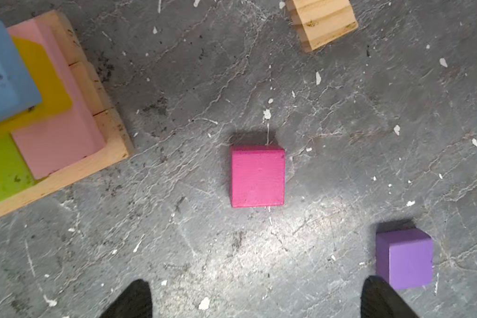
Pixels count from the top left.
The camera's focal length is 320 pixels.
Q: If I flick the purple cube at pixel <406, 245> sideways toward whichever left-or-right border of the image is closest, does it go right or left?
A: right
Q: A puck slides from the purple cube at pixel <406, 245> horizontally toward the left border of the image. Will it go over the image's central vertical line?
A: yes
